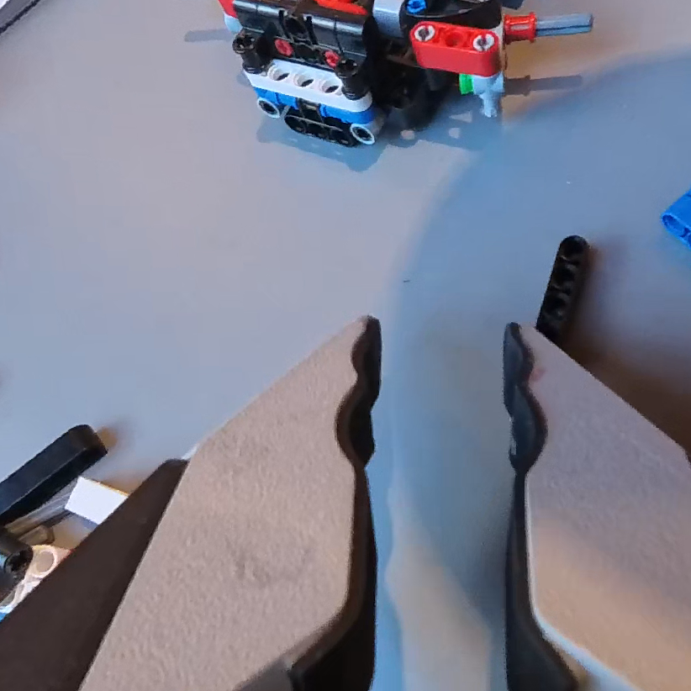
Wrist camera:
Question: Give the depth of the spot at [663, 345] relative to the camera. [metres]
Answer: Somewhere near 0.154 metres.

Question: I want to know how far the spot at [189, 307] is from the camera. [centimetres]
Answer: About 19.8 centimetres.

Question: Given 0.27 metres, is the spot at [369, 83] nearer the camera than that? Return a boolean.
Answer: true

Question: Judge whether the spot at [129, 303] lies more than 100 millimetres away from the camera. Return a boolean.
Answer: true

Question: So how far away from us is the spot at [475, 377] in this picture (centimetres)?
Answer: I'd estimate 16.5 centimetres.

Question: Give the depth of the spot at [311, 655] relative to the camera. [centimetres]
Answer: 6.7 centimetres, roughly.

